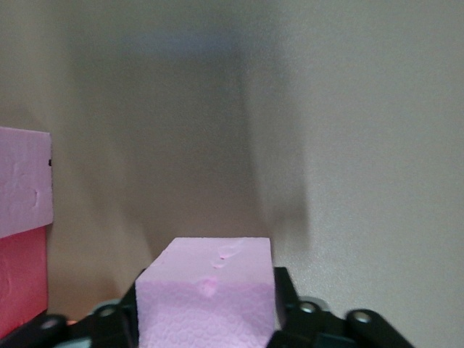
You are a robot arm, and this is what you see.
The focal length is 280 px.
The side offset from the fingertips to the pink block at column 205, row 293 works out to 0.001 m left.
